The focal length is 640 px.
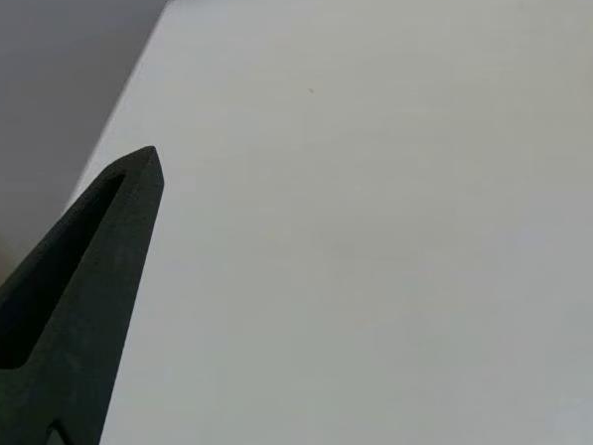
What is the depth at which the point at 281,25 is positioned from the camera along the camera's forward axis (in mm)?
621

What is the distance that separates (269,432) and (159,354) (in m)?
0.085

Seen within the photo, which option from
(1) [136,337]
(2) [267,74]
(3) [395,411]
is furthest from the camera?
(2) [267,74]

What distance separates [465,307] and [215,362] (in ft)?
0.448

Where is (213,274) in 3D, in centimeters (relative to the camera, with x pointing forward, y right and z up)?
(40.0, -4.9, -3.1)

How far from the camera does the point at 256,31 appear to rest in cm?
62.2

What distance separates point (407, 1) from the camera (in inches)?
23.73

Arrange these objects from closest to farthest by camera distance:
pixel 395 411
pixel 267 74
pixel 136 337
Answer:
pixel 395 411 → pixel 136 337 → pixel 267 74

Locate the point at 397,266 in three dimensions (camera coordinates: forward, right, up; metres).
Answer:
(0.370, 0.059, -0.025)

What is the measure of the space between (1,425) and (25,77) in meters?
0.851

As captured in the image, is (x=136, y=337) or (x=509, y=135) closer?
(x=136, y=337)

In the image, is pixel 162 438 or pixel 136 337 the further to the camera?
pixel 136 337

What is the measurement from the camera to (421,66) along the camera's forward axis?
0.517 metres

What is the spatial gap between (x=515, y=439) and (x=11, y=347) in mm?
250

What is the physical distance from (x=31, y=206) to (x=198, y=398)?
758 mm

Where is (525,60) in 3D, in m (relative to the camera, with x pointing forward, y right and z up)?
(0.492, 0.184, 0.130)

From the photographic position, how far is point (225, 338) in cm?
36.2

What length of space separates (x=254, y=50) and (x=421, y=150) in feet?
0.748

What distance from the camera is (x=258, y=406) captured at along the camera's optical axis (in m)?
0.326

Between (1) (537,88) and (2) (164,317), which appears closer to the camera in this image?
(2) (164,317)

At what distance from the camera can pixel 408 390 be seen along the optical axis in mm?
311

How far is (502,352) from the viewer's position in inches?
12.32

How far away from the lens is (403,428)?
298 mm
